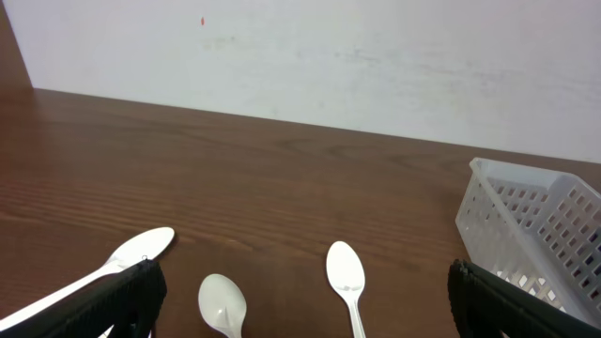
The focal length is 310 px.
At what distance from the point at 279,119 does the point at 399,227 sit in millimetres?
334

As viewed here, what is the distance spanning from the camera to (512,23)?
49.8 centimetres

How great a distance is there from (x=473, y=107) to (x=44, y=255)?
67.0 cm

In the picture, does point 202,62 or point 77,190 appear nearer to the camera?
point 77,190

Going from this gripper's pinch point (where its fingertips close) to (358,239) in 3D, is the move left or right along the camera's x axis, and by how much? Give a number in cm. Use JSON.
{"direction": "right", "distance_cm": 6.5}

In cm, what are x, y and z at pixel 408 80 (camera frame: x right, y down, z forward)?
(19.2, -16.3, 55.6)

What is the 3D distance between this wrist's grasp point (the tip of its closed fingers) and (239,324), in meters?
0.185

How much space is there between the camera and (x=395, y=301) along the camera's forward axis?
289mm

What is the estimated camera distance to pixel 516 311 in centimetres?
6.6

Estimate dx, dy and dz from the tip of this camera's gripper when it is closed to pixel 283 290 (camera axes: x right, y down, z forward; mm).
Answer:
(-18, 79, 189)

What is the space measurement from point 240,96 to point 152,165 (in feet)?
0.758

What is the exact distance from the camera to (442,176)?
50.3cm

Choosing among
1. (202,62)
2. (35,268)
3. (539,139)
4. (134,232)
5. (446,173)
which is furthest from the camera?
(539,139)

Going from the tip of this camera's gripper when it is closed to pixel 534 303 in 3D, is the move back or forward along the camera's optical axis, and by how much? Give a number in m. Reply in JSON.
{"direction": "back", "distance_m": 0.030}

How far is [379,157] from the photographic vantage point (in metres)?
0.533

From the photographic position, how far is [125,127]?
511mm

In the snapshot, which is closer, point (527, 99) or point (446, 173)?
point (446, 173)

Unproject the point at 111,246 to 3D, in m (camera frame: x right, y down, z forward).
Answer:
(-0.190, 0.076, 0.300)

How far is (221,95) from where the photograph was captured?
0.590m

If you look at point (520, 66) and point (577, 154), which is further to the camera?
point (577, 154)

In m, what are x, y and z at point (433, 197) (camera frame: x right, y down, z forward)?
(0.192, 0.041, 0.448)

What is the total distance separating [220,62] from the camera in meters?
0.557

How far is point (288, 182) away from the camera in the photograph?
434 mm

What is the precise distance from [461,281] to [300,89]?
1.715ft

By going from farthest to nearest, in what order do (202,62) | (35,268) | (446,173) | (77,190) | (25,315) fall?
1. (202,62)
2. (446,173)
3. (77,190)
4. (35,268)
5. (25,315)

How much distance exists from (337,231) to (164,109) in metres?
0.429

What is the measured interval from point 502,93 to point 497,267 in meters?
0.400
